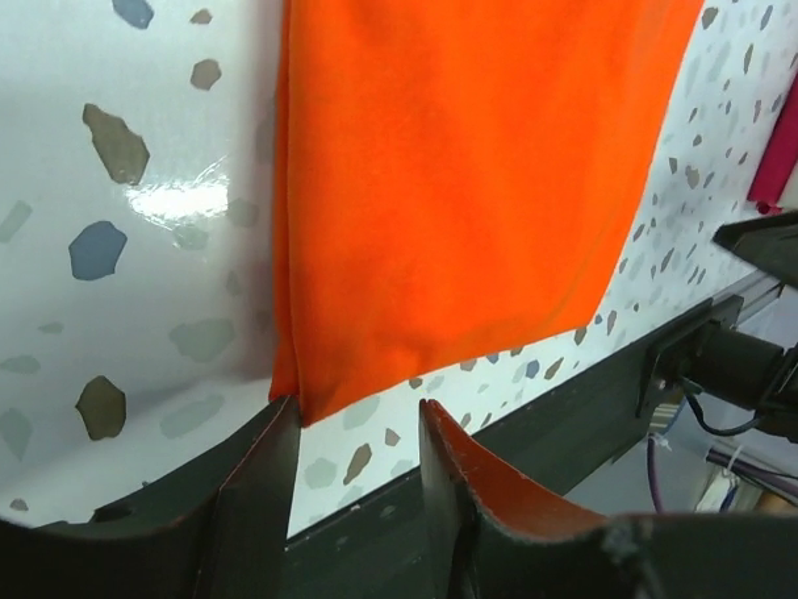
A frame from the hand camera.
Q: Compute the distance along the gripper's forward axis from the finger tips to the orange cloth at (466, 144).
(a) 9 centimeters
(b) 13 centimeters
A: a
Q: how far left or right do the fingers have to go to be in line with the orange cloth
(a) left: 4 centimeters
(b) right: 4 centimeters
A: b
